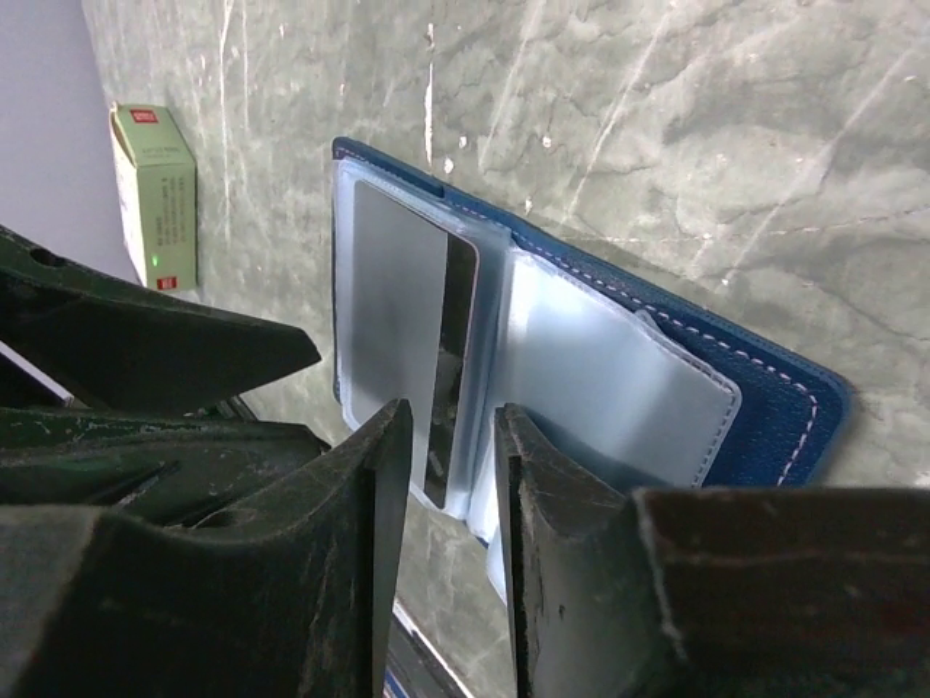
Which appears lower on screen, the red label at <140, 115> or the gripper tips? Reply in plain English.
In the photo, the gripper tips appear lower than the red label at <140, 115>.
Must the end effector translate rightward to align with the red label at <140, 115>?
No.
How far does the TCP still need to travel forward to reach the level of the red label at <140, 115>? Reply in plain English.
The fingertips would draw level with the red label at <140, 115> after a forward move of 23.5 cm.
